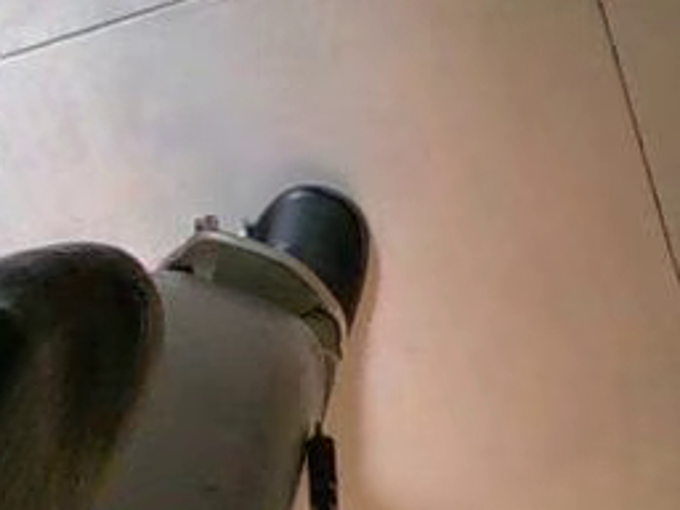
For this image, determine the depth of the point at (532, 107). Around 58.2 centimetres.
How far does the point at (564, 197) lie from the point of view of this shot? Around 59.1 centimetres.
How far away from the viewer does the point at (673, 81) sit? Around 57.3 centimetres.
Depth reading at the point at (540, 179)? Around 59.0 centimetres.
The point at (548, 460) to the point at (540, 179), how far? Around 16.5 centimetres.
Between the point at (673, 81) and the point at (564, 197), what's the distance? Around 8.7 centimetres.
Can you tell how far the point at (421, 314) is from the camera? Around 61.3 centimetres.
